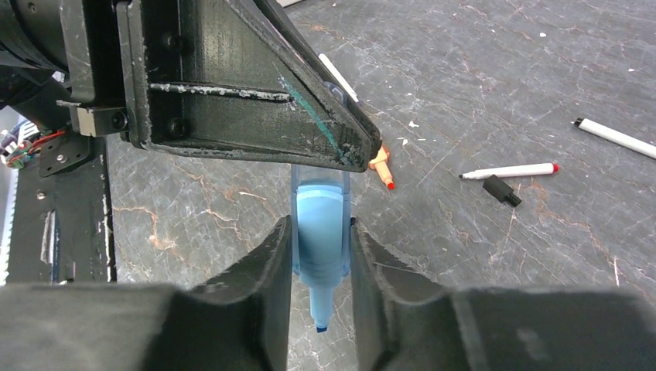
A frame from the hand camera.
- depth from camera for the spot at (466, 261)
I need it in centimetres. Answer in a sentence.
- Its depth is about 28.4 cm.
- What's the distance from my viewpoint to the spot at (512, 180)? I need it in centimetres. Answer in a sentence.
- The depth is 31.2 cm.
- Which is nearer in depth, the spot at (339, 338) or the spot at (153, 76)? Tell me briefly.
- The spot at (153, 76), it seems.
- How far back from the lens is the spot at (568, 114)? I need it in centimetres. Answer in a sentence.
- Its depth is about 33.7 cm.
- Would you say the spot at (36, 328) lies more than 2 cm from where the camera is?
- yes
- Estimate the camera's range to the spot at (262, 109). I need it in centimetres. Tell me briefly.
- Looks like 12.1 cm.
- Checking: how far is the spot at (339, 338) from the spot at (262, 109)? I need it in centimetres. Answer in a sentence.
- The distance is about 21.7 cm.
